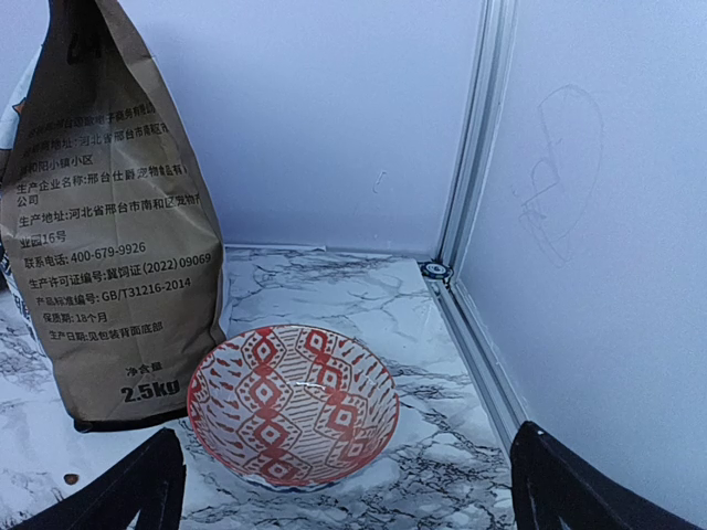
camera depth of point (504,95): 0.389 m
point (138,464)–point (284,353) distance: 0.183 m
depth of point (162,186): 0.178 m
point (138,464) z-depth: 0.071 m
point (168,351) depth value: 0.199 m
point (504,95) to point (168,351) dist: 0.423 m
